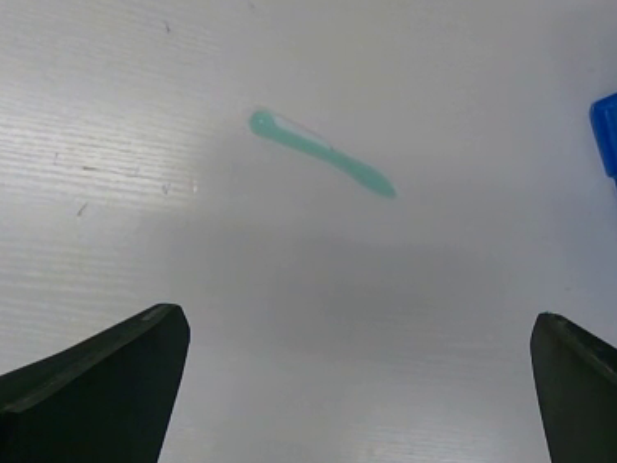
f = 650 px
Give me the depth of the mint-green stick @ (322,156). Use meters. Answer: It's about 0.418 m away.
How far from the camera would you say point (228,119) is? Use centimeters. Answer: 40.8 cm.
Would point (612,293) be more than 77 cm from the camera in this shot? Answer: no
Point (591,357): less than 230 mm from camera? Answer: yes
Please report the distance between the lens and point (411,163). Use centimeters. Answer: Roughly 42.7 cm.
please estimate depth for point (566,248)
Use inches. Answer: 17.7 in.
